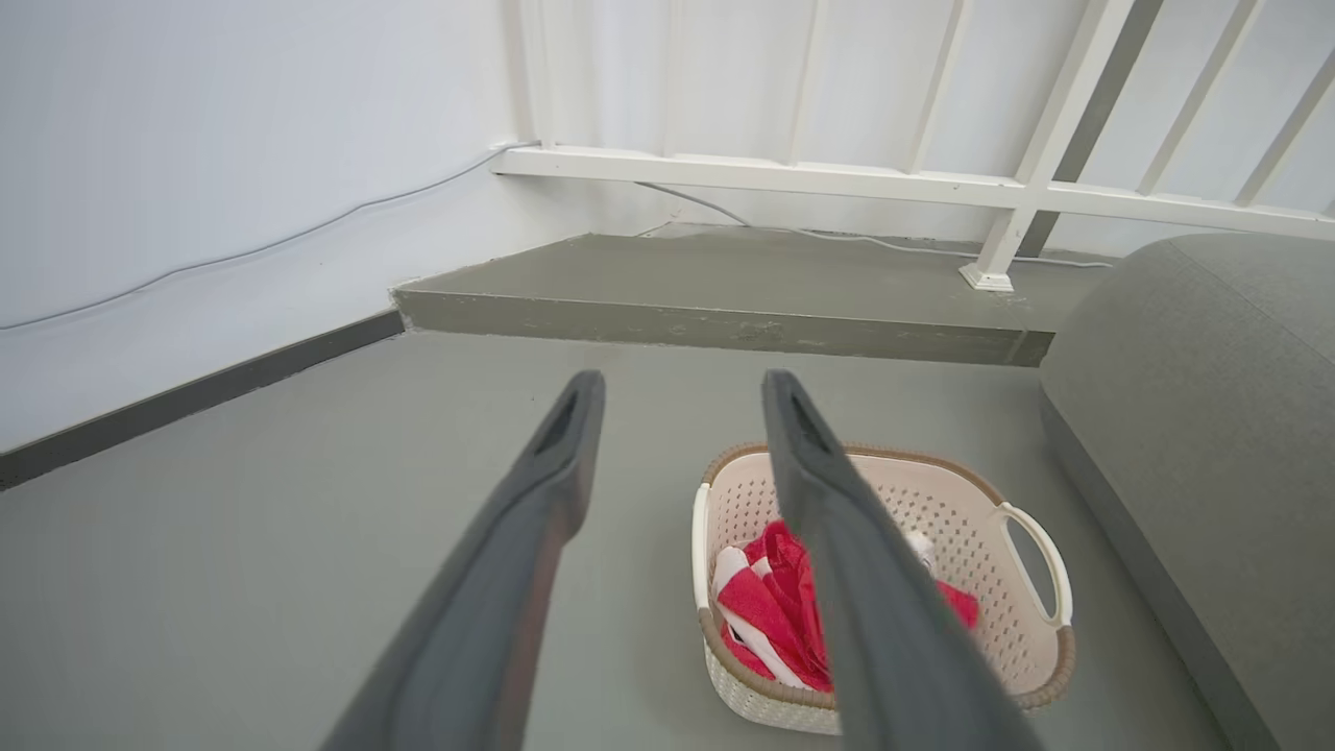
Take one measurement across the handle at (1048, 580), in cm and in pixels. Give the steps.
Real size ≈ 9.9 cm
Endpoints: (1013, 506), (1069, 624)
Size in the image = √((1069 − 1013)² + (624 − 506)²) = 131 px
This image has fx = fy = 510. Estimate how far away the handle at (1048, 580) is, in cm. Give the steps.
Depth = focal length × real size / size in the image = 510 × 9.9 / 131 = 38.5 cm
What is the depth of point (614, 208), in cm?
100.1
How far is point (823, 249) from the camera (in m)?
0.993
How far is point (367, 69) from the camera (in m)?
0.625
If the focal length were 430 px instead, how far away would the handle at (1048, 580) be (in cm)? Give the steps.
Depth = focal length × real size / size in the image = 430 × 9.9 / 131 = 32.5 cm
